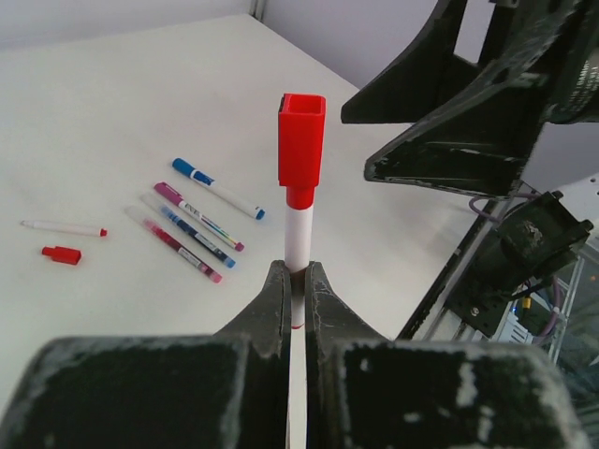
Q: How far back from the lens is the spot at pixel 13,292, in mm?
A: 344 millimeters
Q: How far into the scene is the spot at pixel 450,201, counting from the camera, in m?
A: 0.626 meters
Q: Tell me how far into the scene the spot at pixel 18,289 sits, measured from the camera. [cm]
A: 34.7 centimeters
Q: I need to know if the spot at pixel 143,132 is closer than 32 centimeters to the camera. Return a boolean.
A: false
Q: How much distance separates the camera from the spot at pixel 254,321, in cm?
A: 8.6 centimeters
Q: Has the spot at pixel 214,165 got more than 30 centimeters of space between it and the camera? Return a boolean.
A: true
